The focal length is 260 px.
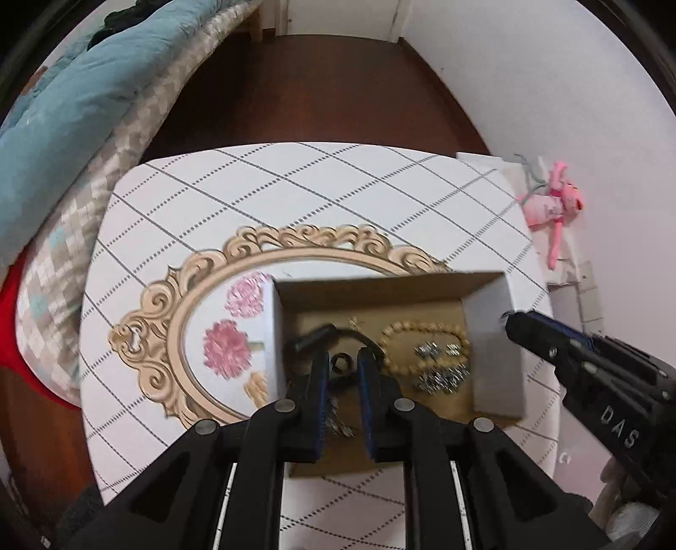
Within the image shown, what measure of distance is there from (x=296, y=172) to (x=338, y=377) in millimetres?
210

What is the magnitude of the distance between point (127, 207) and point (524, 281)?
493 mm

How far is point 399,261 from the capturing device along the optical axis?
0.24 m

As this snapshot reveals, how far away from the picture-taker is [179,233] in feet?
0.73

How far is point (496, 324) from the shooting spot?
0.612 feet

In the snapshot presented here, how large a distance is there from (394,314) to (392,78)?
59.36 inches

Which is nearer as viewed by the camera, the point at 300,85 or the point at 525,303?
the point at 525,303

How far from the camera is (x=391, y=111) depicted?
38.52 inches

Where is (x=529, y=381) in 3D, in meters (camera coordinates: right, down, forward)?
(0.218, 0.108, 0.225)

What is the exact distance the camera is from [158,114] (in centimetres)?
32.2

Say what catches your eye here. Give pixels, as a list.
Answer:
- dark ring (341, 363)

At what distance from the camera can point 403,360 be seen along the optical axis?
0.21 meters

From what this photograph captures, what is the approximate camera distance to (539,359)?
0.23 m

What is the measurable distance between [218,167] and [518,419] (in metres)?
0.38

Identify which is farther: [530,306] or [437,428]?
[530,306]

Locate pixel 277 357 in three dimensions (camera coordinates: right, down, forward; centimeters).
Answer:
(-3.6, 4.0, 14.4)

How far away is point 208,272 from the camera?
8.54 inches

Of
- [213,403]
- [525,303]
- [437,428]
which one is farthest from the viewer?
[525,303]
